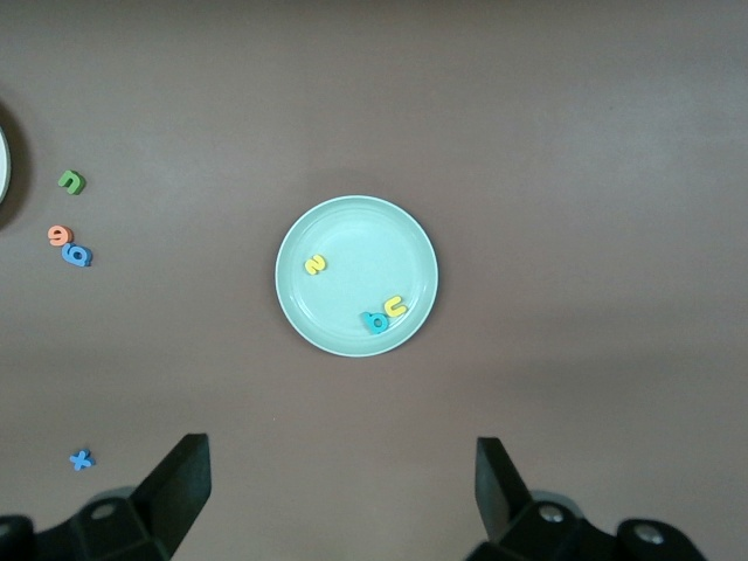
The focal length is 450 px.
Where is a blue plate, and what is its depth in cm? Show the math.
Pixel: (375, 250)
Endpoints: (276, 275), (437, 275)
Apparent span = 437 − 276 = 161 px
Real span ≈ 19.9 cm
Depth = focal length × real span ÷ apparent span = 450 × 19.9 ÷ 161 = 55.6 cm
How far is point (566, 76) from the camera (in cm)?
54.5
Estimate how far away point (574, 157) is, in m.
0.56
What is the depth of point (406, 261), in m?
0.57
